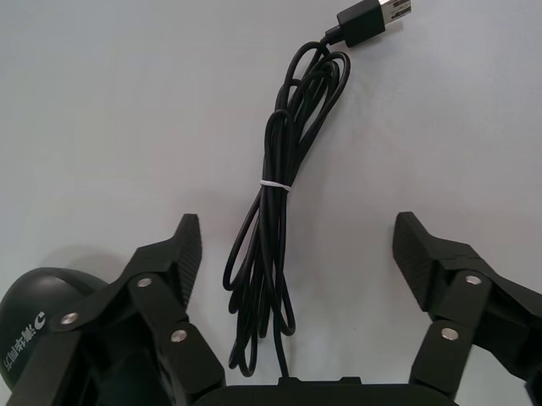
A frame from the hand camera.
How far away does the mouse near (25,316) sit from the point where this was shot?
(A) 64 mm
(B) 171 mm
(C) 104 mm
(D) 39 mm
(B) 171 mm
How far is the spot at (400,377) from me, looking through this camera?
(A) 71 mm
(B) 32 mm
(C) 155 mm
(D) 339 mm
(C) 155 mm
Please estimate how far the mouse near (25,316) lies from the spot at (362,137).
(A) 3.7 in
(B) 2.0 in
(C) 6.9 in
(C) 6.9 in
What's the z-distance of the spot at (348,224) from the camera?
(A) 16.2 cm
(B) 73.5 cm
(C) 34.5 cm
(A) 16.2 cm
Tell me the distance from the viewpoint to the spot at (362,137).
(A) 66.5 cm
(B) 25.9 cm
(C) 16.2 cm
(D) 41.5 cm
(C) 16.2 cm
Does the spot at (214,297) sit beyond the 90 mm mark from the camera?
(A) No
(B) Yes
(B) Yes
